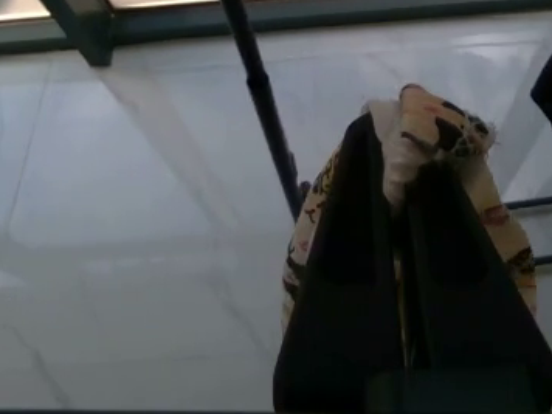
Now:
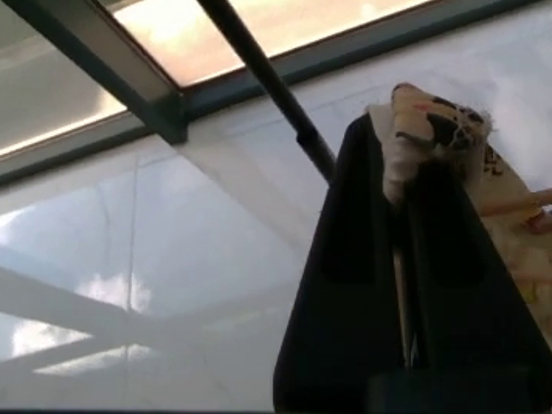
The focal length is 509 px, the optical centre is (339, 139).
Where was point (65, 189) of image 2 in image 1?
out of view
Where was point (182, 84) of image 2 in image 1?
[116, 5]
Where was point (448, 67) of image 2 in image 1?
[390, 55]
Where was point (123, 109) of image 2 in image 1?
[45, 14]
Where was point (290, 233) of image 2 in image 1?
[200, 182]
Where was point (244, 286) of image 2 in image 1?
[140, 226]
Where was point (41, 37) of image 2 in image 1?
out of view
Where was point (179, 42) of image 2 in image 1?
out of view
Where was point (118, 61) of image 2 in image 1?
out of view
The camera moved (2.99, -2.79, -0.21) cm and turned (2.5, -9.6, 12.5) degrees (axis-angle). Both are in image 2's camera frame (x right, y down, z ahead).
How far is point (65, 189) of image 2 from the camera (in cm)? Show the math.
In image 1: out of view, so can't triangulate
Depth by eye: about 158.0 cm
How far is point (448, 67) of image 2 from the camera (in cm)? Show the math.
In image 1: (390, 55)
Lens distortion: small
With the camera's turn undone = (390, 55) rotated by (-2.5, 9.6, -12.5) degrees = (459, 57)
Parallax in x = 459 - 448 = 11 px
Pixels from centre = 459 - 339 = 120 px
Depth = (focal length * move right - pixels from centre * move ahead) / parallax = (509 * 2.99 - 120 * (-0.21)) / 11 = (1521.91 - (-25.2)) / 11 = 1547.11 / 11 = 140.6 cm
